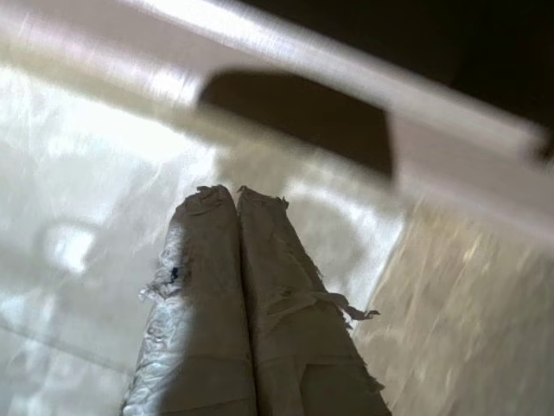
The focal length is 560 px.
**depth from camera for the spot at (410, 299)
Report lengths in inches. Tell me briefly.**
Maybe 20.1 inches.

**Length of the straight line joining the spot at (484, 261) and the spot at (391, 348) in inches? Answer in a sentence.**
It's about 5.1 inches.

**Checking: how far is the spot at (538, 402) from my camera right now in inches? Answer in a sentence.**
It's roughly 12.6 inches from the lens.

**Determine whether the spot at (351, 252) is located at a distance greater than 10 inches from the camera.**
Yes.

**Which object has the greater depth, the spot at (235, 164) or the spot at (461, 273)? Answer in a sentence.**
The farther one is the spot at (235, 164).

